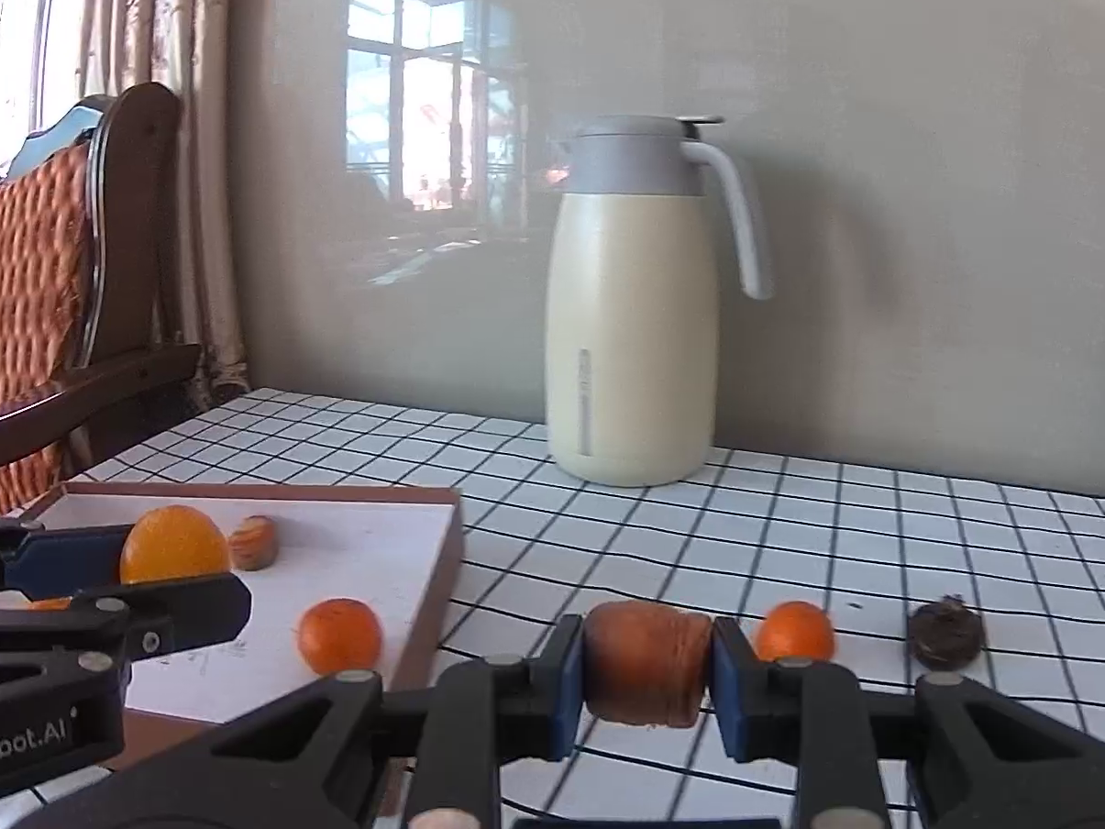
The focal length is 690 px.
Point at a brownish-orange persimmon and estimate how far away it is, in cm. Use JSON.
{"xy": [645, 663], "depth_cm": 12.6}
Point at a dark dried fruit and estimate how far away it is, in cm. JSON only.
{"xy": [947, 634], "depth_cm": 32.4}
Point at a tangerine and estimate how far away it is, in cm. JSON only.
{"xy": [793, 631], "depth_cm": 31.9}
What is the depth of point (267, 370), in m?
0.79
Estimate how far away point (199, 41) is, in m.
0.58
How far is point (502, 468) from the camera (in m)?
0.56
